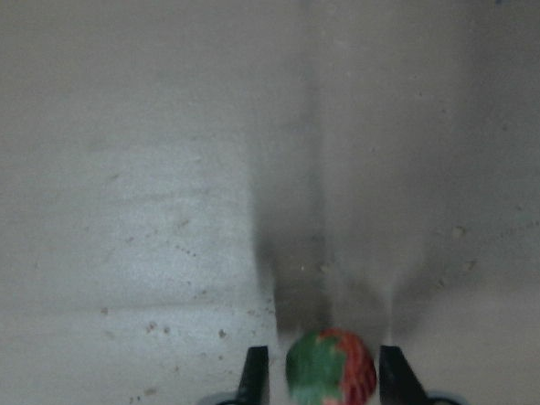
Question: Move the jaws to point at the strawberry at pixel (x=330, y=363): how far each way (cm)?
Answer: 0.1 centimeters right, then 1.2 centimeters up

Question: Checking: how far is the strawberry at pixel (x=330, y=363) from my camera right now (cm)?
Answer: 14.3 centimeters

